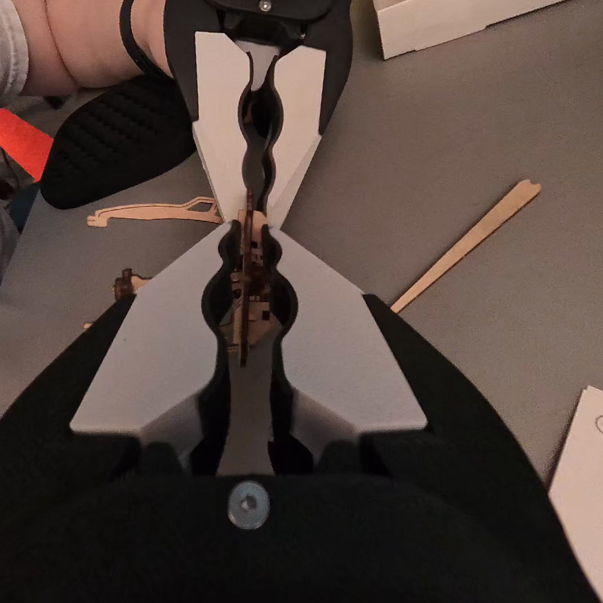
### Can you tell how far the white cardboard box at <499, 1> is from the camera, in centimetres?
About 19.6 centimetres from the camera.

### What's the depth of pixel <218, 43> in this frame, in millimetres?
Pixel <218, 43> sits about 146 millimetres away.

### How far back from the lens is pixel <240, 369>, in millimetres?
That's 189 millimetres.

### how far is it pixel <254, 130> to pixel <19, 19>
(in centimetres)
Around 25.1 centimetres.

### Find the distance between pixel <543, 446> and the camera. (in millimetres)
Pixel <543, 446> sits about 145 millimetres away.

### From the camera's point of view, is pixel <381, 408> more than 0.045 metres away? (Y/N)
Y

